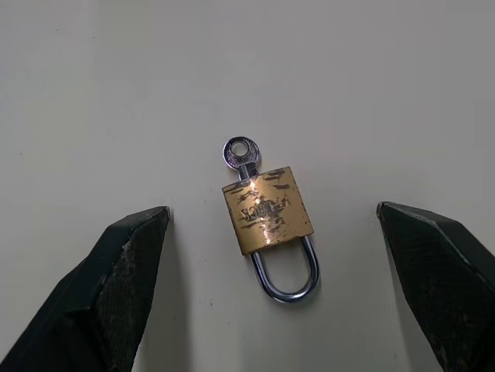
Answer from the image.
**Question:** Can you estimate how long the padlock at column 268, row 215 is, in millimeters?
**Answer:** 57 millimeters.

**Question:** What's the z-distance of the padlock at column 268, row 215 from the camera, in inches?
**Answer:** 3.7 inches.

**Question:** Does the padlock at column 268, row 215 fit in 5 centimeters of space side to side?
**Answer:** Yes.

